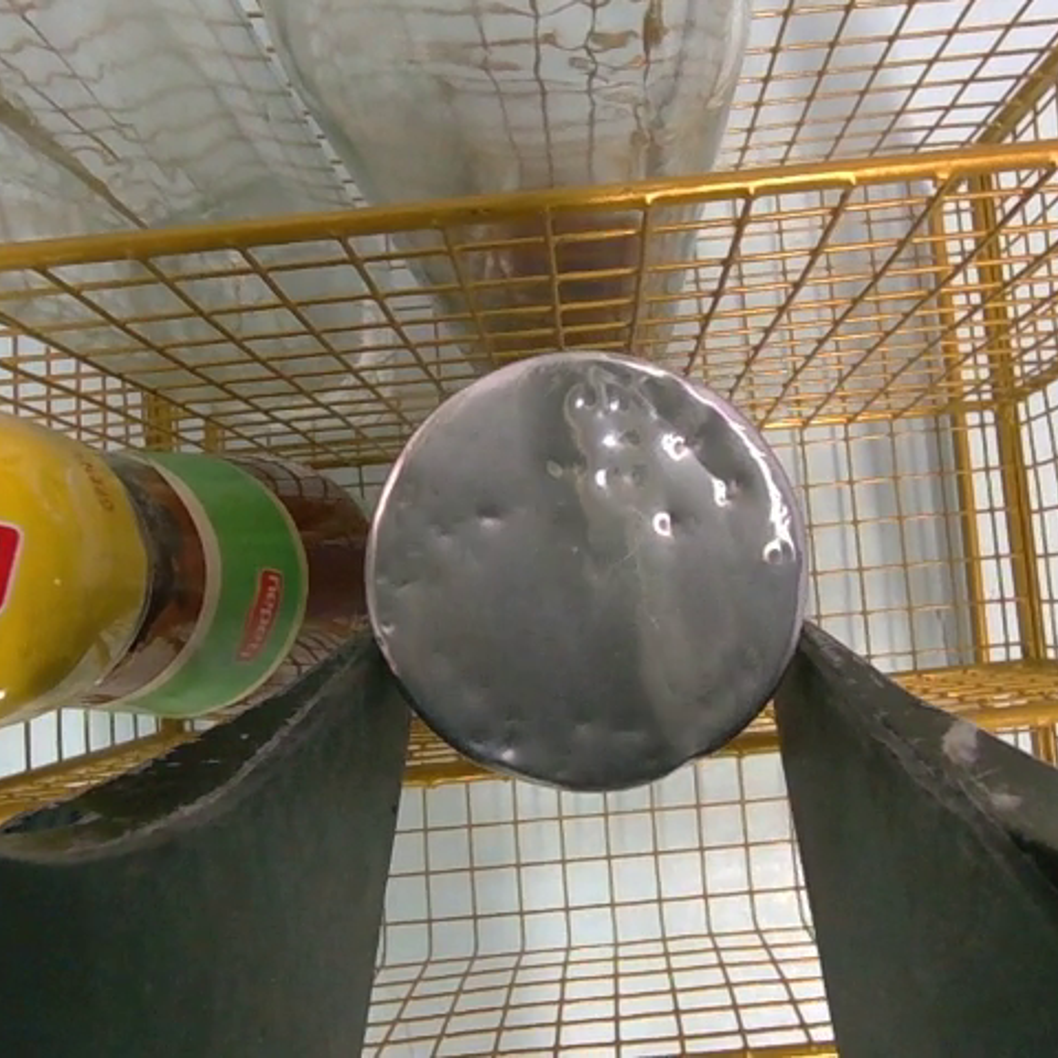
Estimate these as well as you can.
- In the photo, is the silver-lidded jar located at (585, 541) right or left of the small bottle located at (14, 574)?
(1) left
(2) right
- 2
- Is the silver-lidded jar too wide to fit between gripper fingers opened all the way to 0.9 inches?
(1) Yes
(2) No
- 1
